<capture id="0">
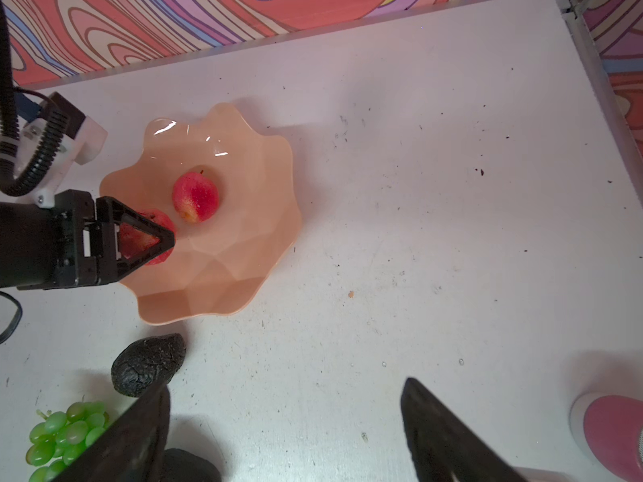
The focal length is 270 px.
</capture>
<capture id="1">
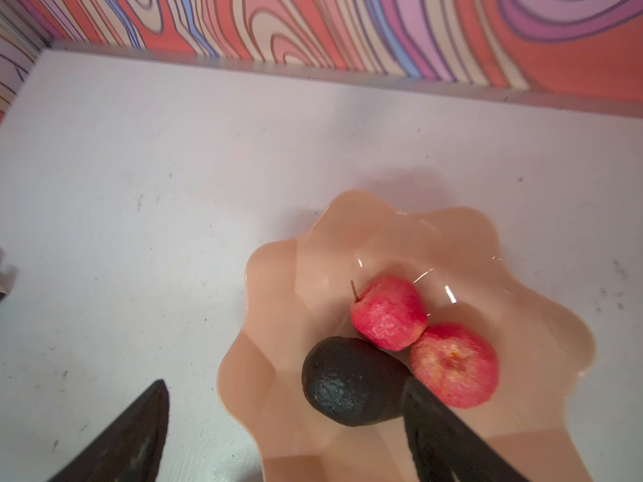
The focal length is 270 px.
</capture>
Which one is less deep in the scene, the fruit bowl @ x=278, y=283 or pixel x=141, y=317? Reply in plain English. Depth-wise, of the fruit bowl @ x=278, y=283 and pixel x=141, y=317, the nearer is the fruit bowl @ x=278, y=283.
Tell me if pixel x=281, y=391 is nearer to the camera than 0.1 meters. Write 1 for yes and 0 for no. 0
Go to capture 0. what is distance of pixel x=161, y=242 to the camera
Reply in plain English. The scene depth at pixel x=161, y=242 is 0.25 meters.
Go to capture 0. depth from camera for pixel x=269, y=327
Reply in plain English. Pixel x=269, y=327 lies at roughly 0.32 meters from the camera.
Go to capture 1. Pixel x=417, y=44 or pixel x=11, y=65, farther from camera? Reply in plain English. Comparing pixel x=417, y=44 with pixel x=11, y=65, the object at greater depth is pixel x=11, y=65.
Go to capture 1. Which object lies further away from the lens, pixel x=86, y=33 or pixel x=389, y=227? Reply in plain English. Given pixel x=86, y=33 and pixel x=389, y=227, the farther one from the lens is pixel x=86, y=33.
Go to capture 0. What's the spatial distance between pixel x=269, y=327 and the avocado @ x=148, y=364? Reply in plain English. The distance from pixel x=269, y=327 to the avocado @ x=148, y=364 is 0.13 meters.
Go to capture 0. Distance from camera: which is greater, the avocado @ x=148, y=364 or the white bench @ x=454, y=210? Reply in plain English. Seen from the camera, of the avocado @ x=148, y=364 and the white bench @ x=454, y=210 the further one is the white bench.
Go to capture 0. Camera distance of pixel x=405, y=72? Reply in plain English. The camera's distance to pixel x=405, y=72 comes out to 0.40 meters.
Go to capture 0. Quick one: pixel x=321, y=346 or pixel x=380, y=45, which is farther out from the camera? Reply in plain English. Measured from the camera, the farther of pixel x=380, y=45 and pixel x=321, y=346 is pixel x=380, y=45.
